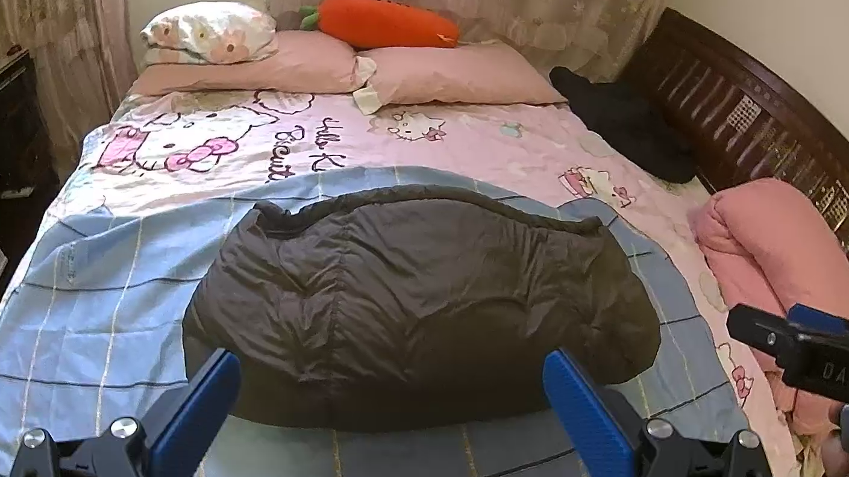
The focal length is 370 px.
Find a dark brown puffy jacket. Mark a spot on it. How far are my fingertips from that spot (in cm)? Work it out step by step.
Where the fingertips would meet: pixel (389, 344), depth: about 13.1 cm
Dark brown puffy jacket: pixel (415, 297), depth: about 37.7 cm
Ahead = object depth - fingertip depth = 37.7 - 13.1 = 24.6 cm
Right of the fingertips: about 2.6 cm
Down from the fingertips: about 1.6 cm
Distance = sqrt(ahead^2 + right^2 + down^2) = sqrt(24.6^2 + 2.6^2 + 1.6^2) = 24.8 cm
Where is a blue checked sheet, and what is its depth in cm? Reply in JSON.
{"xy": [108, 297], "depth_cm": 44.0}
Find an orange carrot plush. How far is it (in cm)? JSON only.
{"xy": [391, 21], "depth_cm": 104.5}
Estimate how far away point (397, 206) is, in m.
0.442
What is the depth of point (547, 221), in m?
0.513
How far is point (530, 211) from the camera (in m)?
0.695
